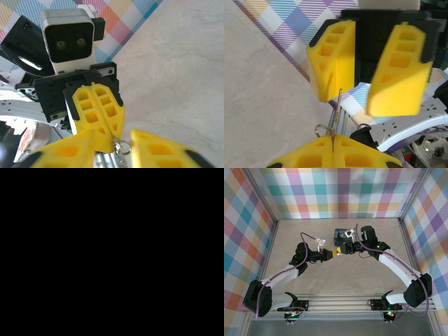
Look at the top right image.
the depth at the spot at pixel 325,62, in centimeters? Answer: approx. 9.8 cm
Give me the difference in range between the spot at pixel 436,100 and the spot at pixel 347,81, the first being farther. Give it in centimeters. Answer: approx. 28.4 cm
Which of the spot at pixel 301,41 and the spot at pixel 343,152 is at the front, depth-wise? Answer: the spot at pixel 343,152
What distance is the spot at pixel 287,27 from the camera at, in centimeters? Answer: approx. 70.8 cm
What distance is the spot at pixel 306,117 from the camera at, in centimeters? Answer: approx. 54.2 cm
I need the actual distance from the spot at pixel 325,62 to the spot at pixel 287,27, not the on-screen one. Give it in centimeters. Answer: approx. 68.4 cm
